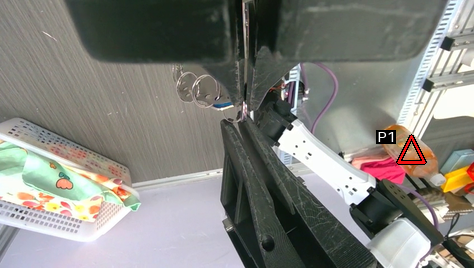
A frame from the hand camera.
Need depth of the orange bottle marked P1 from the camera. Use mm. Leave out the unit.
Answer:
665
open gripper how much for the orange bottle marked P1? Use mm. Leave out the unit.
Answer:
87
